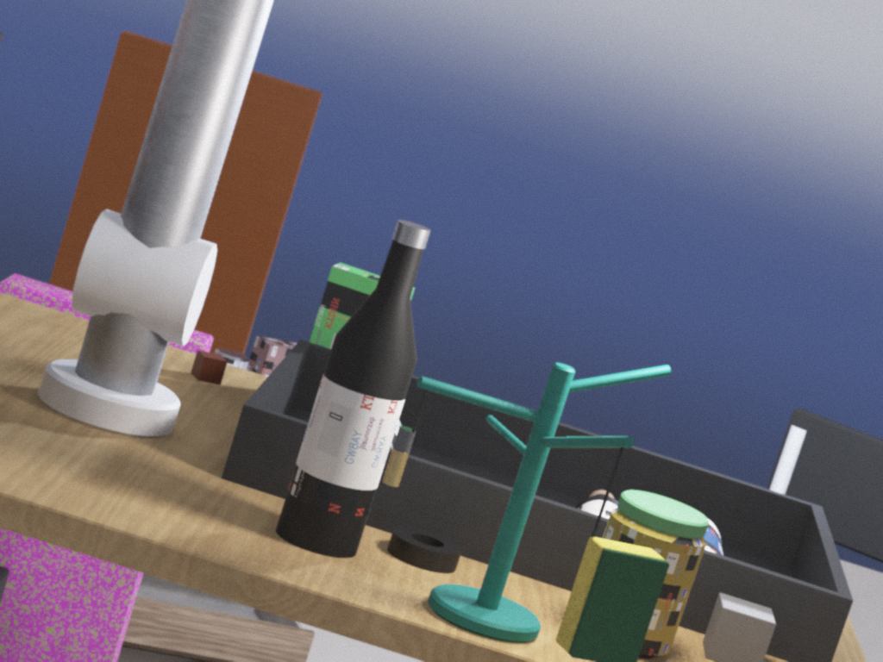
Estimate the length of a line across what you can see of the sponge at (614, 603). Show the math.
Physical span: about 6.8 cm
Edge pixels: (572, 589), (651, 616)
Apparent span = sqrt((651 - 572)^2 + (616 - 589)^2) = 83 px
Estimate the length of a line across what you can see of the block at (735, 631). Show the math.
Physical span: about 5.6 cm
Edge pixels: (709, 623), (768, 643)
Apparent span = sqrt((768 - 709)^2 + (643 - 623)^2) = 62 px
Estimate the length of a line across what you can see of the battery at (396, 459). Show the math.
Physical span: about 5.2 cm
Edge pixels: (389, 485), (407, 428)
Apparent span = sqrt((407 - 389)^2 + (485 - 428)^2) = 60 px
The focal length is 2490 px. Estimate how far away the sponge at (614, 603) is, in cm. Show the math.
Depth = focal length * physical span / apparent span = 2490 * 6.8 / 83 = 204.0 cm
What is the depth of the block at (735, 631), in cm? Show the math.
Depth = focal length * physical span / apparent span = 2490 * 5.6 / 62 = 224.9 cm
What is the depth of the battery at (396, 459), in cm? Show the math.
Depth = focal length * physical span / apparent span = 2490 * 5.2 / 60 = 215.8 cm
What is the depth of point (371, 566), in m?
2.22
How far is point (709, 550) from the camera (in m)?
2.37
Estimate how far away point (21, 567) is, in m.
3.90
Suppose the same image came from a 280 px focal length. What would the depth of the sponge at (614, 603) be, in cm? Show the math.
Depth = focal length * physical span / apparent span = 280 * 6.8 / 83 = 22.9 cm
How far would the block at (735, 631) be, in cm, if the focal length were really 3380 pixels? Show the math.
Depth = focal length * physical span / apparent span = 3380 * 5.6 / 62 = 305.3 cm
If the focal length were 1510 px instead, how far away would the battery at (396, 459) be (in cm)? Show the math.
Depth = focal length * physical span / apparent span = 1510 * 5.2 / 60 = 130.9 cm
